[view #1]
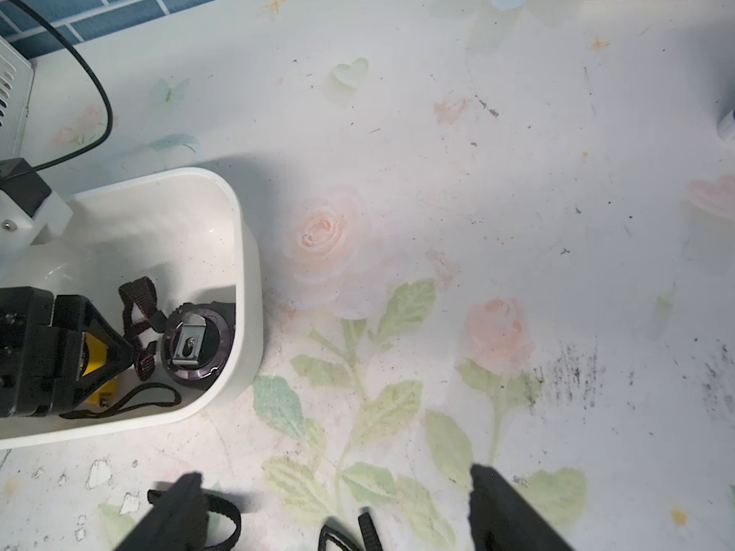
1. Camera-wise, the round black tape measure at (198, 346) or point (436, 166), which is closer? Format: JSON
{"estimate": "round black tape measure at (198, 346)"}
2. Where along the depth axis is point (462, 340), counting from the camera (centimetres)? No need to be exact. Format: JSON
{"estimate_cm": 27}
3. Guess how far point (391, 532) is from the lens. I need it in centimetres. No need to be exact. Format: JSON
{"estimate_cm": 23}
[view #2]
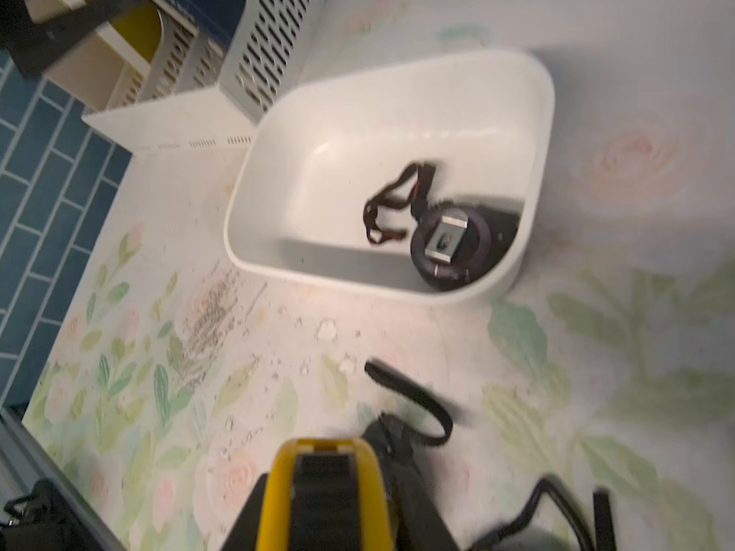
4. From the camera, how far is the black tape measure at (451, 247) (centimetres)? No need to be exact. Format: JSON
{"estimate_cm": 25}
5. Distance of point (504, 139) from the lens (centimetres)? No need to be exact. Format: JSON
{"estimate_cm": 30}
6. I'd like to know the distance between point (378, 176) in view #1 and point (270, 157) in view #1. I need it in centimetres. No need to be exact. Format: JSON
{"estimate_cm": 10}
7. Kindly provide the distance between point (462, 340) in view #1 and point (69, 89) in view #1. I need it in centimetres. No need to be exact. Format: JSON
{"estimate_cm": 50}
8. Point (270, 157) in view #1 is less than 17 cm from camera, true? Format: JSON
{"estimate": false}
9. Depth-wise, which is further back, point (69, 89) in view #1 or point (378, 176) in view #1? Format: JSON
{"estimate": "point (69, 89) in view #1"}
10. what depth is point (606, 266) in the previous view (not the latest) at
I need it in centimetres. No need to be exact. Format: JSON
{"estimate_cm": 28}
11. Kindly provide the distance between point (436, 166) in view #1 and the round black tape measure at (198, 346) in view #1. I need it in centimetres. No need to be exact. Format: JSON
{"estimate_cm": 23}
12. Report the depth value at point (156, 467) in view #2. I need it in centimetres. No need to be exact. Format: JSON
{"estimate_cm": 36}
